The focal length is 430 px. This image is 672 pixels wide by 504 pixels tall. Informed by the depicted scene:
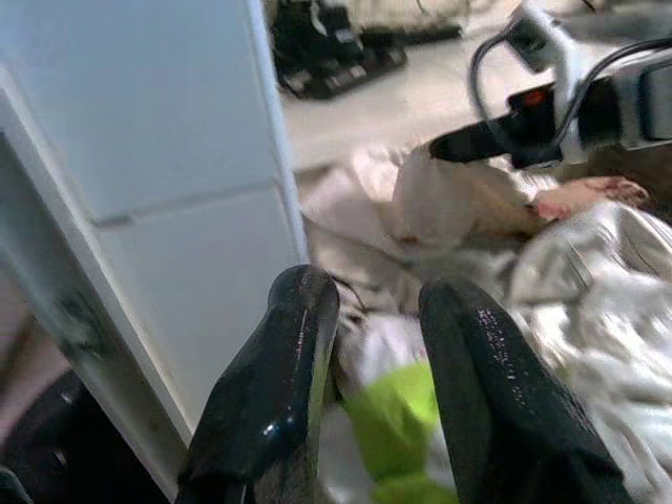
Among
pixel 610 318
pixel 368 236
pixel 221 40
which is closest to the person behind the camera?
pixel 221 40

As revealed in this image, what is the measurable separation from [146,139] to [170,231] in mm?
64

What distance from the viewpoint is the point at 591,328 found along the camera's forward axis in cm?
32.5

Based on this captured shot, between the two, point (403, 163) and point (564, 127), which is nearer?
point (564, 127)

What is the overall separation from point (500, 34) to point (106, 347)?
375 millimetres

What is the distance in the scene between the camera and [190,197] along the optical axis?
279 mm

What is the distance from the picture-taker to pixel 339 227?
1.451 ft

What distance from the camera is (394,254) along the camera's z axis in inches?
16.47

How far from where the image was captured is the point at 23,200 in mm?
249

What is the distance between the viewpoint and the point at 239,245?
312mm

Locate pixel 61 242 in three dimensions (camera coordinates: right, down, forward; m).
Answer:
(-0.176, -0.006, 0.270)

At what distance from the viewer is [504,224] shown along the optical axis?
0.399 meters

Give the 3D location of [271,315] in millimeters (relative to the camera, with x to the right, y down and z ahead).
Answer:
(-12, 11, 75)

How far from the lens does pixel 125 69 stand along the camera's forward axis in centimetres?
23.0

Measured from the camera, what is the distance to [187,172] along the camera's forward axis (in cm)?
26.9

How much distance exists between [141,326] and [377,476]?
20.5 cm

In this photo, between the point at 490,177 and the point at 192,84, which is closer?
the point at 192,84

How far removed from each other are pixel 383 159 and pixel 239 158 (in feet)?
0.905

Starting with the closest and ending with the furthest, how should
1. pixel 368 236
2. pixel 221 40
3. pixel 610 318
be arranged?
pixel 221 40 → pixel 610 318 → pixel 368 236

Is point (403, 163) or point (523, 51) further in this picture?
point (403, 163)

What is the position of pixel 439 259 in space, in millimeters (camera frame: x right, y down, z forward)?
(95, 9, 408)

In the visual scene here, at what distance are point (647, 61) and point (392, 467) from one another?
309 mm

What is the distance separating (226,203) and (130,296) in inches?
3.93
